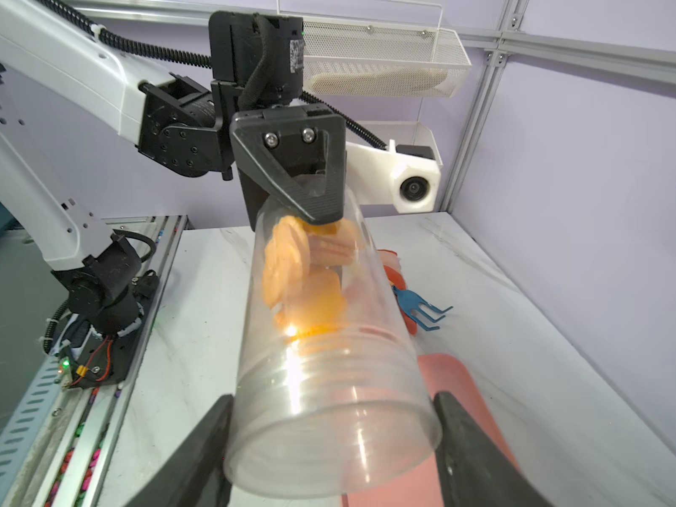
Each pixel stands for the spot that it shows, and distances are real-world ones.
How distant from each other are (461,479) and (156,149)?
0.29 m

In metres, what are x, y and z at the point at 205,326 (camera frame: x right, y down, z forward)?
(-0.225, 0.115, 0.481)

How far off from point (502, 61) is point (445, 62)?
0.658 ft

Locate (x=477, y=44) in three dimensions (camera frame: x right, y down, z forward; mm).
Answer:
(299, -418, 607)

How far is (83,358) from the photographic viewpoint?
0.41 meters

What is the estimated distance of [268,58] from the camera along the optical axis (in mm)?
199

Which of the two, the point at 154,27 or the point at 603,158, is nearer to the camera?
the point at 603,158

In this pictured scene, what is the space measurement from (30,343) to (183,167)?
431 mm

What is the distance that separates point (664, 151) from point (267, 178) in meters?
0.55

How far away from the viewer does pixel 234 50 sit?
0.20 metres

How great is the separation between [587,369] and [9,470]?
79.5 centimetres

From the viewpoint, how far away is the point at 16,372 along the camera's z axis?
397 mm

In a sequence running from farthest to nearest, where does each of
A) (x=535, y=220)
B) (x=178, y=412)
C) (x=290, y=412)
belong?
(x=535, y=220), (x=178, y=412), (x=290, y=412)

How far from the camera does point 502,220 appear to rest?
0.67 m

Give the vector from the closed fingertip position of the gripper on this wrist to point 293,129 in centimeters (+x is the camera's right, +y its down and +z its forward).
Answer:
(-2.3, -11.2, 5.9)

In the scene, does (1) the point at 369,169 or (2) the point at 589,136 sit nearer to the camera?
(1) the point at 369,169

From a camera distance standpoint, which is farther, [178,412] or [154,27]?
[154,27]

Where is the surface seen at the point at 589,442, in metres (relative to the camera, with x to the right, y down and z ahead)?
(0.339, 0.237, 0.396)

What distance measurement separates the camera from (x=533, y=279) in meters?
0.60

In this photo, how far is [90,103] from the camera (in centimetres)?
23.3

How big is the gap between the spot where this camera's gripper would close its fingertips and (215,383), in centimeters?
38.0

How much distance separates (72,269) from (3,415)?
0.20 meters

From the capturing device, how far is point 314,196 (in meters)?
0.13

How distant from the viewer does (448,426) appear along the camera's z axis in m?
0.08

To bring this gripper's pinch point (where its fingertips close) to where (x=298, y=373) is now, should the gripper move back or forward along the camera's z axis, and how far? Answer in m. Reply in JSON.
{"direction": "back", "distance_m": 0.022}

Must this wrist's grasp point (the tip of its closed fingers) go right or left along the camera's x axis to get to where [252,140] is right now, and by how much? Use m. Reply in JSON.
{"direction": "left", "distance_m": 0.043}

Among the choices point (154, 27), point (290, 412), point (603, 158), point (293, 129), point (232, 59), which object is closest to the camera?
point (290, 412)
